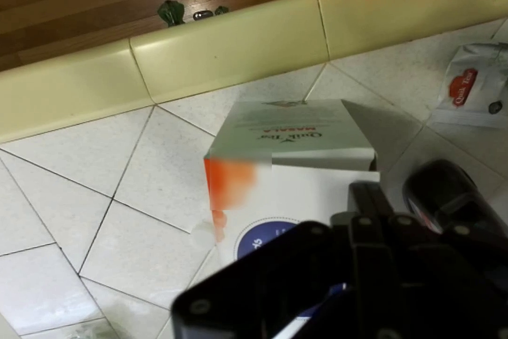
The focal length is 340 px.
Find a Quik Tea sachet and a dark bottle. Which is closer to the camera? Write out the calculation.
Quik Tea sachet: at (478, 87), depth ~ 30.0 cm
Dark bottle: at (452, 197), depth ~ 27.1 cm
Depths: 27.1 < 30.0
Closer to the camera: dark bottle
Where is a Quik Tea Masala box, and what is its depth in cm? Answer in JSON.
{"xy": [285, 132], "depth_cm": 21.6}
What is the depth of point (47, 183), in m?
0.33
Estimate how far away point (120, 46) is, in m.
0.28
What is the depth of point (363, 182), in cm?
16.8
